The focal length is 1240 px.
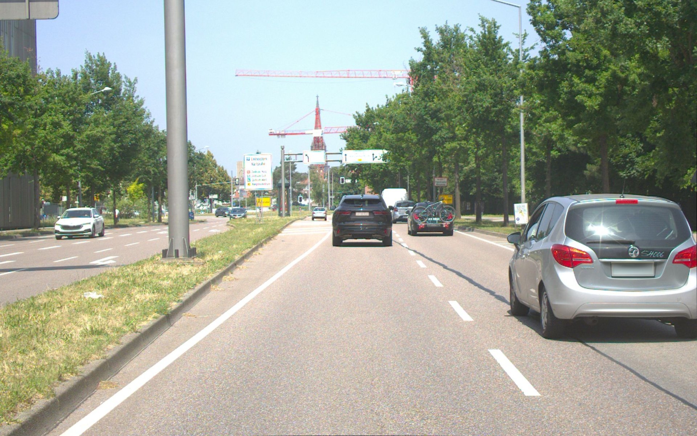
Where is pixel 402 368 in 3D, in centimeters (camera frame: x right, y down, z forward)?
(51, 141, 1145)

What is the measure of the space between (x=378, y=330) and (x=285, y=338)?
1.43 metres

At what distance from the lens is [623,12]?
85.5ft

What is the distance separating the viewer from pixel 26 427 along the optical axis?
292 inches

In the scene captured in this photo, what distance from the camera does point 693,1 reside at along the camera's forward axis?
83.0 feet

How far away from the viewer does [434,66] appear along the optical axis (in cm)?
7737

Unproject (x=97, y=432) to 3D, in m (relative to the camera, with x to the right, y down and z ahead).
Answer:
(-1.62, 1.42, 8.12)

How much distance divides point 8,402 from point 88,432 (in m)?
0.54

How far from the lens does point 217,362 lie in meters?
11.7

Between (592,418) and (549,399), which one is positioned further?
(549,399)

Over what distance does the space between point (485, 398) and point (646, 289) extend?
353 cm

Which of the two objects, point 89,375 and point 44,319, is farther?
point 44,319

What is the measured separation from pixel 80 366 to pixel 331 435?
8.18 feet

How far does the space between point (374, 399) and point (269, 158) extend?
61.3 m

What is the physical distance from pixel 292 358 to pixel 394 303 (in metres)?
6.26

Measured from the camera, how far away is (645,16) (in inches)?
1040

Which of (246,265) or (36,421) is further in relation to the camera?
(246,265)

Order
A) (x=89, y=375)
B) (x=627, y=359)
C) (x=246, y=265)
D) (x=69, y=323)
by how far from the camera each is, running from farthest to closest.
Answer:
(x=246, y=265), (x=69, y=323), (x=627, y=359), (x=89, y=375)

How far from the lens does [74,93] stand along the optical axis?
78.2m

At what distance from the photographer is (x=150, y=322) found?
519 inches

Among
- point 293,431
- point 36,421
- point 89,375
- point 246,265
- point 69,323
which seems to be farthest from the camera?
point 246,265

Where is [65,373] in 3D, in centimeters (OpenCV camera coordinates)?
(-209, 118, 928)

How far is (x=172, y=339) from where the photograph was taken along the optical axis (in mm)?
13298
